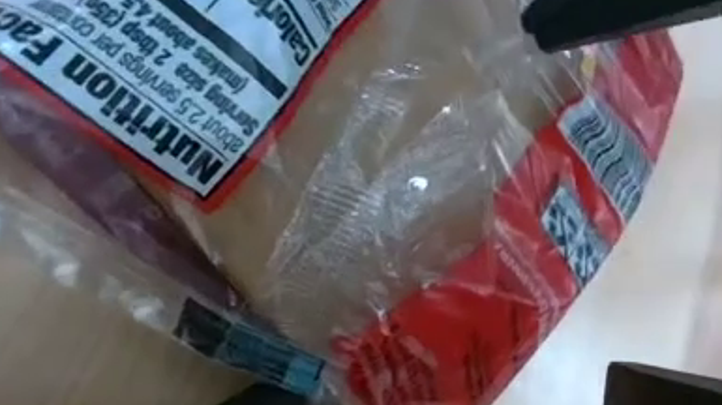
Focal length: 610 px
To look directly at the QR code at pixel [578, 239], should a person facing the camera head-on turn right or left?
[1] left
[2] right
[1] left
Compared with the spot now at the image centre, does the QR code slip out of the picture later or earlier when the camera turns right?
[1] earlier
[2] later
[2] later
